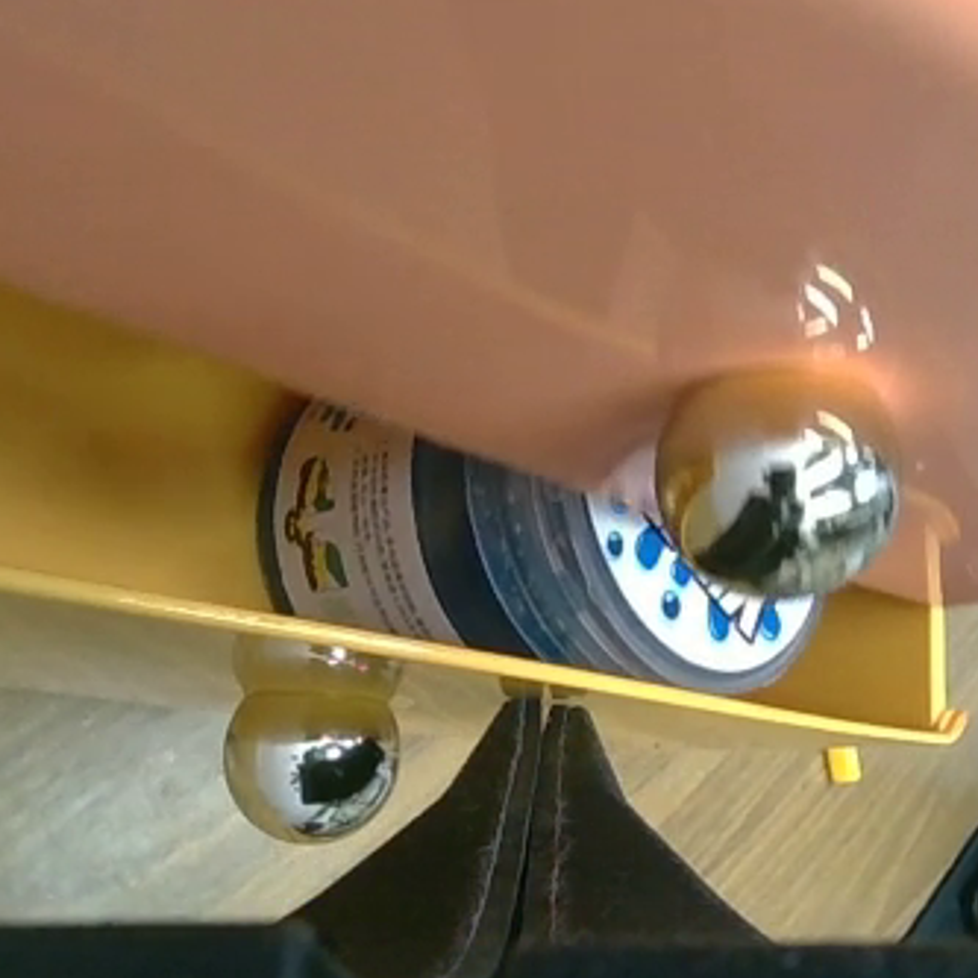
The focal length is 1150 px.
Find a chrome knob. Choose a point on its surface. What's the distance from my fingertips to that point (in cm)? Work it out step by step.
Where the fingertips would meet: at (545, 729), depth ≈ 14.9 cm
Chrome knob: at (779, 483), depth ≈ 9.9 cm
Ahead = object depth - fingertip depth = 9.9 - 14.9 = -5.0 cm
Right of the fingertips ≈ 2.2 cm
Down from the fingertips ≈ -2.7 cm
Straight-line distance = √(ahead² + right² + down²) = √((-5.0)² + 2.2² + (-2.7)²) = 6.1 cm
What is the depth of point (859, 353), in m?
0.10
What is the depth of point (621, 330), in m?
0.09
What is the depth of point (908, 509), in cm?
13.8
